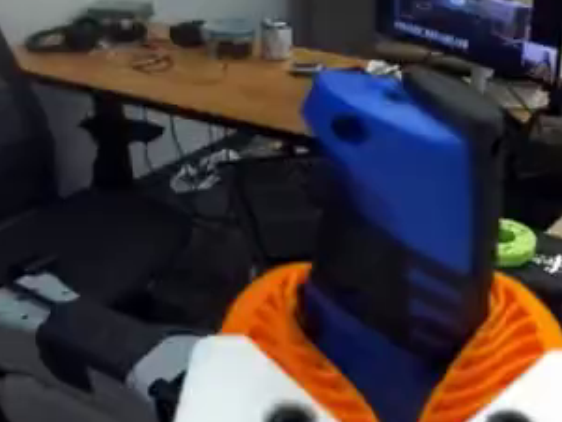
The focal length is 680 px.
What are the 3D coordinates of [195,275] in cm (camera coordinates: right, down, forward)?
(-25.5, 19.8, 213.4)

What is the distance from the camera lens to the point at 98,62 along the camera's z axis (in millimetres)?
1868

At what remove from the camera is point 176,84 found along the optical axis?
5.633 ft

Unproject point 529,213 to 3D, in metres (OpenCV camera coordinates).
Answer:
(0.916, 0.009, 2.428)

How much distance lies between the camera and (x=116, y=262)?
60.63 inches

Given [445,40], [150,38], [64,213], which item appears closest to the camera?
[445,40]

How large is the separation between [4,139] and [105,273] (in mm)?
456

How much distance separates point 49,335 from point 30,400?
8.0cm

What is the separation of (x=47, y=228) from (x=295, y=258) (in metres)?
0.902

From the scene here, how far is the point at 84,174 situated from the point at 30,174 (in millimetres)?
549

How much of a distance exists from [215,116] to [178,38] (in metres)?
0.532

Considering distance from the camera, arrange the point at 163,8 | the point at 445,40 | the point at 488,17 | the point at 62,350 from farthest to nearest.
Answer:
1. the point at 163,8
2. the point at 445,40
3. the point at 488,17
4. the point at 62,350

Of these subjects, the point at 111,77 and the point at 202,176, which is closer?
the point at 111,77

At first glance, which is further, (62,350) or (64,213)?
(64,213)

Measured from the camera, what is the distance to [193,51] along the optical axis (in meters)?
1.984

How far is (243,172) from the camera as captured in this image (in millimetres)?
1136

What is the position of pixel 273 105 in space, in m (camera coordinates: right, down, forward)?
(-0.013, -0.243, 1.603)

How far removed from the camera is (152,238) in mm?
1628

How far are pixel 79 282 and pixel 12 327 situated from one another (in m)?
0.994

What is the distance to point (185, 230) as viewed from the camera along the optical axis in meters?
1.693

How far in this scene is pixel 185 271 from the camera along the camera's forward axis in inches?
84.85

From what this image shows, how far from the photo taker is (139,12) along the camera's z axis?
6.915 feet

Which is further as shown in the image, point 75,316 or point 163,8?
point 163,8
